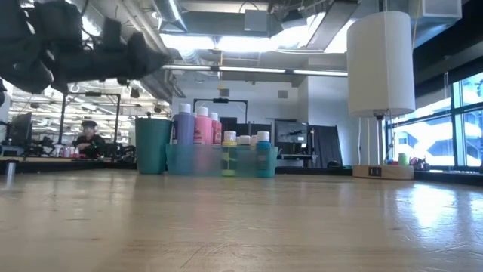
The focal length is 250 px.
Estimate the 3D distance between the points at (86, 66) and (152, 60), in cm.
11.4
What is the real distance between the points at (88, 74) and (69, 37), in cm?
6.6
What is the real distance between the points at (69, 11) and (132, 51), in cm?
13.1
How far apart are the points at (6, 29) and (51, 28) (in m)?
0.062
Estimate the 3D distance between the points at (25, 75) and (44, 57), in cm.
6.6
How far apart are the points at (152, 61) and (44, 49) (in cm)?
17.2
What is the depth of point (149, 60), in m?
0.435
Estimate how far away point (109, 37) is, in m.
0.461
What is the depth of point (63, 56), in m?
0.414
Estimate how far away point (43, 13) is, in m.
0.411
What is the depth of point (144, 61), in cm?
43.0
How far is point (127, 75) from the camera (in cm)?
48.5
